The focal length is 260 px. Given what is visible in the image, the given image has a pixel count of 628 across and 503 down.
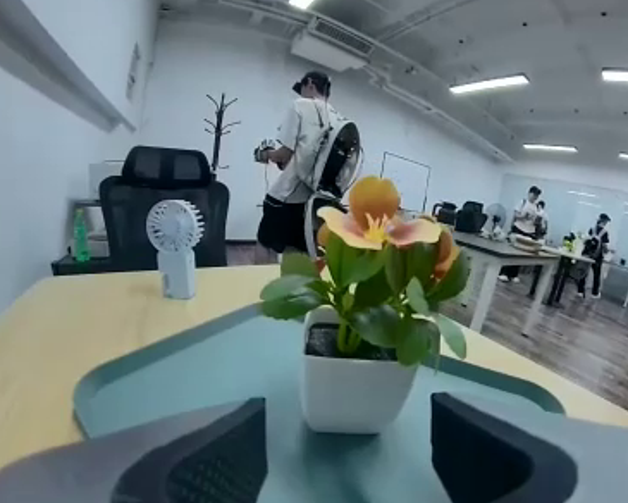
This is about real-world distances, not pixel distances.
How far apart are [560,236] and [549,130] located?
277.5 cm

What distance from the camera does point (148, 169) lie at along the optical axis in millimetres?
959

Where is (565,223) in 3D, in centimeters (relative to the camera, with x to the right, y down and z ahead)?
(606.6, -82.4, 473.1)

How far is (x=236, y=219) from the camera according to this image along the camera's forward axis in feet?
12.63

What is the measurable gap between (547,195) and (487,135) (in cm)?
224.8

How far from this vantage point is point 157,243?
32.6 centimetres

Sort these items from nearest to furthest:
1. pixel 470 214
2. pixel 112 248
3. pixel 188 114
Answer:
pixel 112 248
pixel 188 114
pixel 470 214

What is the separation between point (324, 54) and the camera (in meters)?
3.25

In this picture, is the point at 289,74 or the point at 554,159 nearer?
the point at 289,74

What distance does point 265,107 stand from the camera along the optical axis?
3.54 m

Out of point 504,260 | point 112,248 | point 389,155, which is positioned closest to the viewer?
point 112,248

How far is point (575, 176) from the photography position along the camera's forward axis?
14.917 ft

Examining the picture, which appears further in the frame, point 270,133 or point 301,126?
point 270,133

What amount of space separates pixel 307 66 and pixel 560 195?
6490 millimetres

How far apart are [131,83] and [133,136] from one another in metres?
0.77

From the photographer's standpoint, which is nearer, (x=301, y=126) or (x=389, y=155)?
(x=301, y=126)

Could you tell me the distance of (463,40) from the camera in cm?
305.2

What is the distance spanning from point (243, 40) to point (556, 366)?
499.6 centimetres

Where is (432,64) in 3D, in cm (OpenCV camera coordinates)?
(205.2, -345.0, 394.5)

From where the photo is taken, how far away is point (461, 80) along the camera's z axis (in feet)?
13.82

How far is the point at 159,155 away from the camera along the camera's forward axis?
3.238 ft

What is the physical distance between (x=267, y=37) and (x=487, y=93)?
4.42 meters

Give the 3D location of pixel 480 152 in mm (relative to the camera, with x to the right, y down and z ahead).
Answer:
(4254, -2663, 5819)
